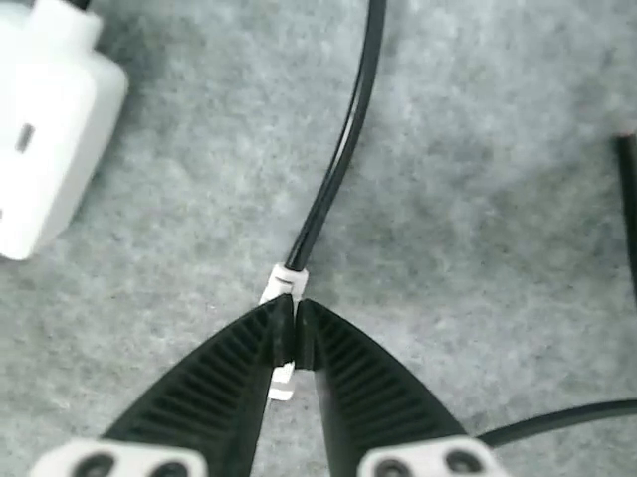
- Camera-to-point <275, 421> range?
A: 324 mm
B: 667 mm
C: 1374 mm
D: 157 mm
- D
- Need depth of point <526, 122> from the camera.
A: 52 mm
B: 113 mm
- B
- I'd like the distance from the camera to point <36, 152>.
A: 104 mm
B: 313 mm
C: 217 mm
D: 150 mm
- A
- depth check: point <447, 37> vs point <543, 359>, which is farther
A: point <447, 37>
B: point <543, 359>
- B
- Who's farther from the camera here, point <142, 107> or point <141, 282>?
A: point <142, 107>
B: point <141, 282>
- B
- how far apart point <142, 107> and point <36, 152>
- 27 mm
